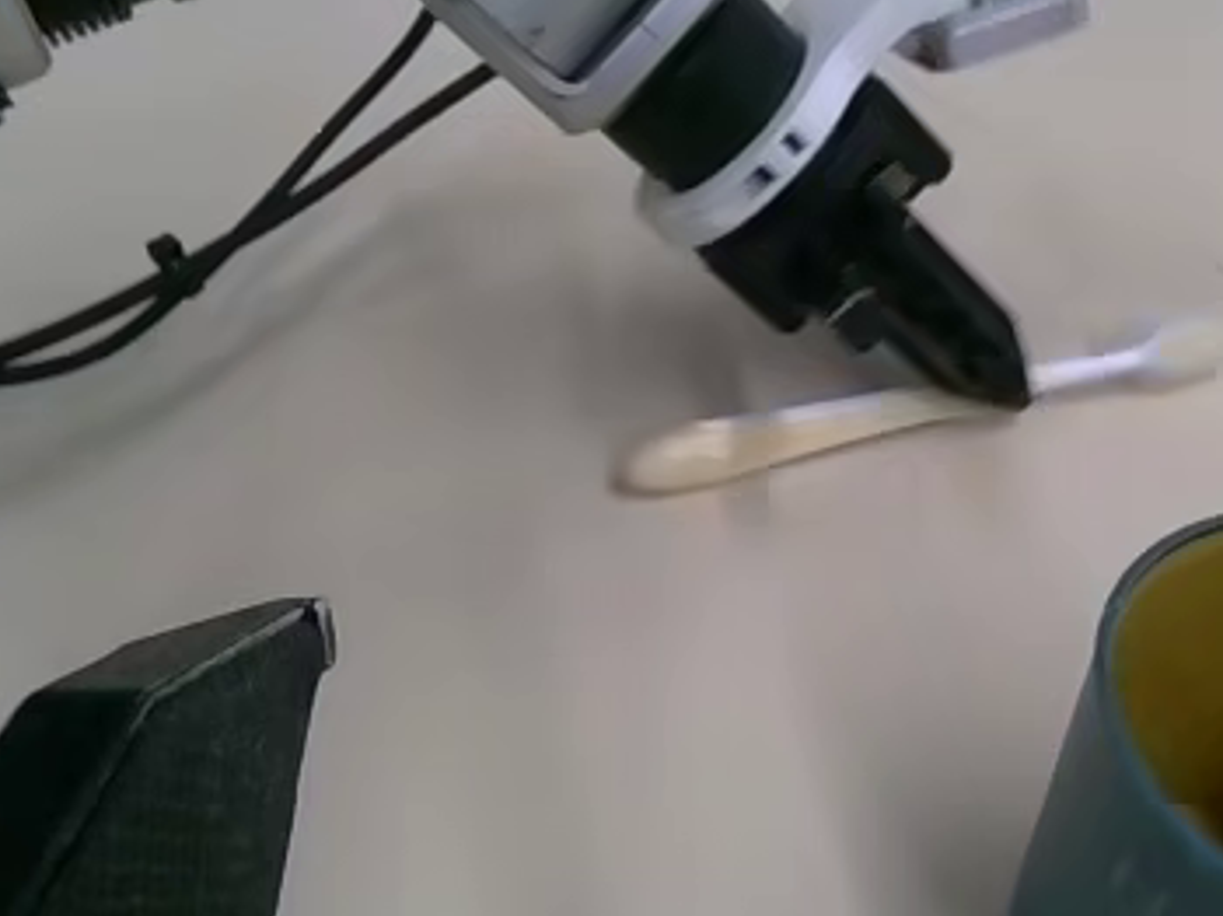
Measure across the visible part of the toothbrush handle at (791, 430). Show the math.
True size ≈ 8.8 cm
Edge pixels: (619, 475), (940, 393)
Size in pixels = √((940 − 619)² + (475 − 393)²) = 331 px
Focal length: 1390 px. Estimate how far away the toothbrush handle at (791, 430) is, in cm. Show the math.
Depth = focal length × true size ÷ size in pixels = 1390 × 8.8 ÷ 331 = 37.0 cm
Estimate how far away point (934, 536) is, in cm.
35.3
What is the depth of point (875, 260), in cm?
33.2
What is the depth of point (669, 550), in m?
0.349
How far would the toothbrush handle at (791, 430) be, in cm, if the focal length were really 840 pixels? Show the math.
Depth = focal length × true size ÷ size in pixels = 840 × 8.8 ÷ 331 = 22.3 cm
